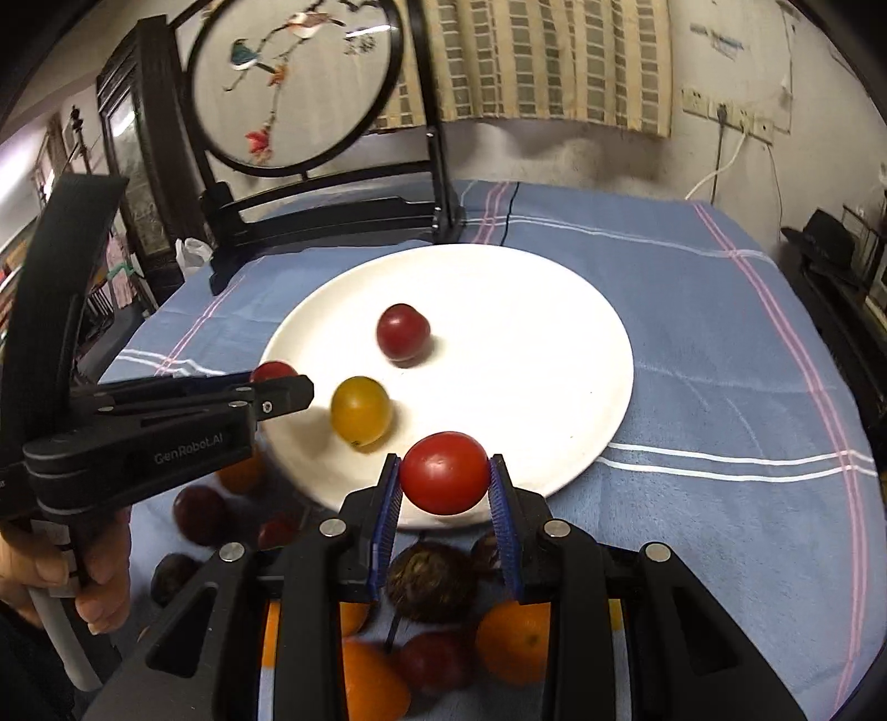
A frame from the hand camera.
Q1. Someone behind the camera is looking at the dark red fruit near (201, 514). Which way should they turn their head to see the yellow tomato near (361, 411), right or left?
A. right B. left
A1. A. right

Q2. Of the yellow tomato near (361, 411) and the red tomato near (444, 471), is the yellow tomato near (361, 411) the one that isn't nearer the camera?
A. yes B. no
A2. A. yes

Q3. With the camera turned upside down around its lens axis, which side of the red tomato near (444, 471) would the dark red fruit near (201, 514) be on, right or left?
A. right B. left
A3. A. right

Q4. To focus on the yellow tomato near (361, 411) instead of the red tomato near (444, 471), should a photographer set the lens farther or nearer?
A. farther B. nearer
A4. A. farther

